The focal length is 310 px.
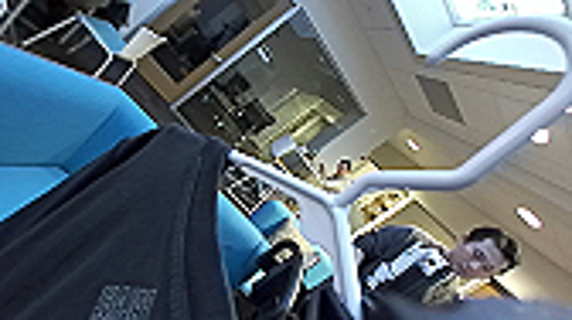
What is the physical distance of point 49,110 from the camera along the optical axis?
854 mm

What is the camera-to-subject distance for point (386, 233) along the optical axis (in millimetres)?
1446

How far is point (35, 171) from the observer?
97.9 centimetres

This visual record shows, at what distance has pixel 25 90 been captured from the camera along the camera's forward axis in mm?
764

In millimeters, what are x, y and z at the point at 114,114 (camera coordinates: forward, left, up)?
(1063, 587, 190)

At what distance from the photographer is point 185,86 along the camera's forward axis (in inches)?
139.15

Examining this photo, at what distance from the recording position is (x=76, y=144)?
1038 mm

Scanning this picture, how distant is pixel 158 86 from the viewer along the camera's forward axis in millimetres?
3509

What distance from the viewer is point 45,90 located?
2.649 feet

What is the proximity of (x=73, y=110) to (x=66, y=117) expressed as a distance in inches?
1.20

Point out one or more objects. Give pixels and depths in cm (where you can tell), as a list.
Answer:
- garment [110, 246]
- sofa [52, 127]: 90.8 cm
- hanger [444, 175]

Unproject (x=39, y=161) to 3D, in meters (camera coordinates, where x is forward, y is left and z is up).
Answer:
(0.974, 0.780, 0.022)
